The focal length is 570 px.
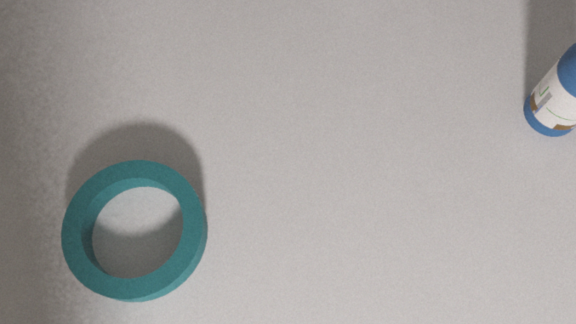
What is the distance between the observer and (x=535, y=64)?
488 millimetres

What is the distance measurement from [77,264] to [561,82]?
1.227ft

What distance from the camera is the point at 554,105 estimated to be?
42.7 centimetres

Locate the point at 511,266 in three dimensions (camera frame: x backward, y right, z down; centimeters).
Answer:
(-43.3, 17.0, 8.0)

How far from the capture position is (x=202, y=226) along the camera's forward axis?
42.4cm

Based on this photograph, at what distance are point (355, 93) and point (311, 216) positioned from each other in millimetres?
113

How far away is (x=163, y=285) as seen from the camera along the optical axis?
411mm

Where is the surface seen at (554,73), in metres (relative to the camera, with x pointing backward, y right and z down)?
(-0.415, 0.196, -0.065)

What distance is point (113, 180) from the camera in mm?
438

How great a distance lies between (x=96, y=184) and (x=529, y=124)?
0.352 metres

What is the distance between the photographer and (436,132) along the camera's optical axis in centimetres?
47.0

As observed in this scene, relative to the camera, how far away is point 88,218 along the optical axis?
43.8cm

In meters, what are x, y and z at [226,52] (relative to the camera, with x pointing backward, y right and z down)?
(-0.499, -0.054, -0.097)

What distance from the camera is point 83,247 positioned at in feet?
1.391

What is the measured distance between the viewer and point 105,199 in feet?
1.479
